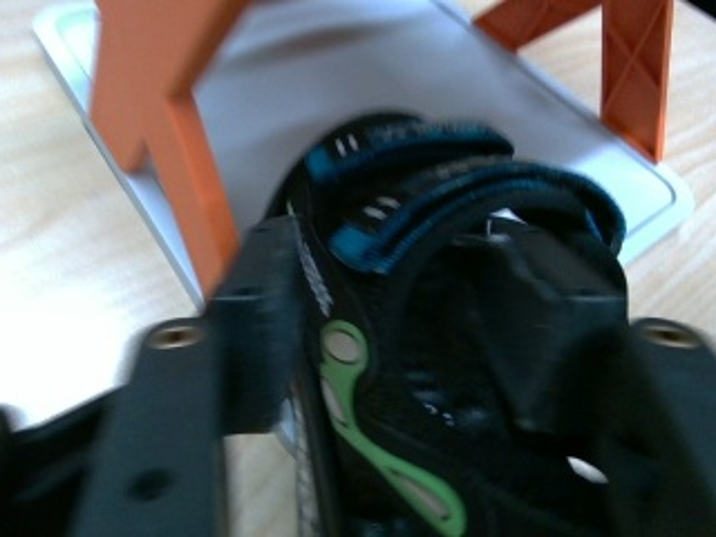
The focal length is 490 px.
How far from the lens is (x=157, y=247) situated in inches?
7.38

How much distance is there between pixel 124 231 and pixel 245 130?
0.07 m

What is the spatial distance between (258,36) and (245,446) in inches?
8.70

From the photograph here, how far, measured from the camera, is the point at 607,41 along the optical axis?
25.2cm

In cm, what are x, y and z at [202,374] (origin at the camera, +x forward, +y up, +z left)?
(6.6, -1.5, 2.1)

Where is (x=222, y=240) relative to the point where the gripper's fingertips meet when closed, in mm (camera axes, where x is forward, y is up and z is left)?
(19, 3, 40)

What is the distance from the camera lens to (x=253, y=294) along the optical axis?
0.08 metres

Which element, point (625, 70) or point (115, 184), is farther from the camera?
point (625, 70)

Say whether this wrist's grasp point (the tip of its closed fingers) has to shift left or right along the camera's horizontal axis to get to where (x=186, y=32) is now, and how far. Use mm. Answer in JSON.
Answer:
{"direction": "left", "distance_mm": 38}

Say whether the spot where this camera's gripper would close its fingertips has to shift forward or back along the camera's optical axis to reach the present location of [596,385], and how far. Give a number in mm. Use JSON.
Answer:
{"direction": "back", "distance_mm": 27}

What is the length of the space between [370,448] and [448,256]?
0.141ft

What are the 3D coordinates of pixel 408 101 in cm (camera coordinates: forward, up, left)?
(26.0, 8.9, -2.7)

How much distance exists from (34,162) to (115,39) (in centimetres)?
10.0

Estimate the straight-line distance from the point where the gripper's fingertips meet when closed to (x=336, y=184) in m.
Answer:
0.03

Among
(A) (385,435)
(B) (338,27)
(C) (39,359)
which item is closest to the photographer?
(A) (385,435)

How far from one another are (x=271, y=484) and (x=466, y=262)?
0.309 feet

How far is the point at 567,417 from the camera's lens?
83 mm

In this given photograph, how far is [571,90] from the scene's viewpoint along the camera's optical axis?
0.32 metres

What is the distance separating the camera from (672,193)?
0.25 meters

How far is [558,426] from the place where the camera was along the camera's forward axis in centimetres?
8.4

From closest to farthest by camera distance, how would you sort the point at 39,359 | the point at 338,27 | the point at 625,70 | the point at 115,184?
the point at 39,359 → the point at 115,184 → the point at 625,70 → the point at 338,27

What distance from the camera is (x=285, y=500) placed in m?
0.15

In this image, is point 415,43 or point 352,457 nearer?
point 352,457

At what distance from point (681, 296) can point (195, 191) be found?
22.4cm

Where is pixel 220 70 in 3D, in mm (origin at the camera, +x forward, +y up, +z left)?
(249, 102, 71)

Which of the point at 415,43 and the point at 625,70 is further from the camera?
the point at 415,43

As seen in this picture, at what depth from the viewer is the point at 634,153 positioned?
26.4cm
